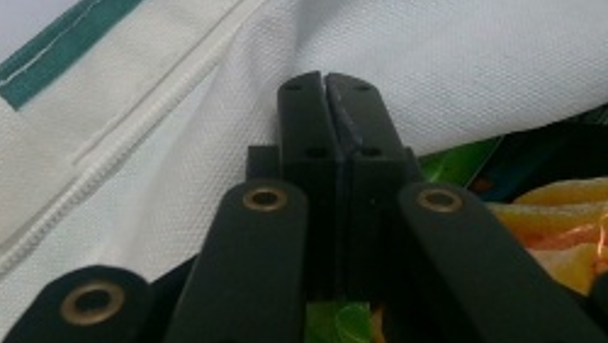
the packet seen at column 599, row 205 observed depth	110 millimetres.
estimated depth of the surface at column 302, row 37	108 millimetres.
depth of the surface at column 54, row 332	57 millimetres.
the surface at column 563, row 237/the surface at column 356, row 169 farther from lens	The surface at column 563, row 237.
farthest of the surface at column 329, row 47 and the surface at column 395, row 244	The surface at column 329, row 47.
depth at the surface at column 563, row 30	123 millimetres.
the surface at column 54, row 332 distance from the packet seen at column 599, row 205	102 millimetres.
